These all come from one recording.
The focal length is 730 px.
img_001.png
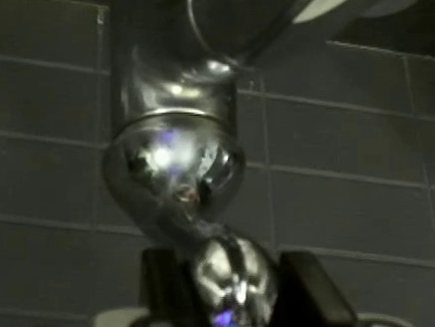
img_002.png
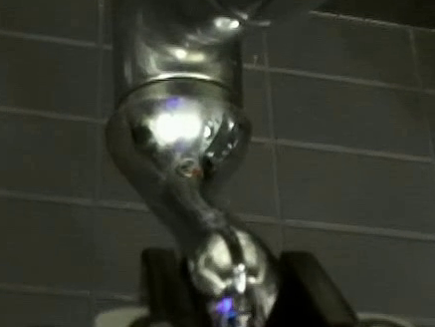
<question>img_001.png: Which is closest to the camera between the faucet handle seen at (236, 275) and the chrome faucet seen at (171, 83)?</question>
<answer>the faucet handle</answer>
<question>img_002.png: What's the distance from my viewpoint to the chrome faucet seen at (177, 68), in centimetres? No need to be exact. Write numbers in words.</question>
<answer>twenty-five centimetres</answer>
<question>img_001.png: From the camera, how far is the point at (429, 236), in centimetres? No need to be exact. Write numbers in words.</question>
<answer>forty-five centimetres</answer>
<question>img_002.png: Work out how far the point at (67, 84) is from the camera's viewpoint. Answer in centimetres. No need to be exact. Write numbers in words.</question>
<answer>forty centimetres</answer>
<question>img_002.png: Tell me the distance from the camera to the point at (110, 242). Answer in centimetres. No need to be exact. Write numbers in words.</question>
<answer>thirty-seven centimetres</answer>
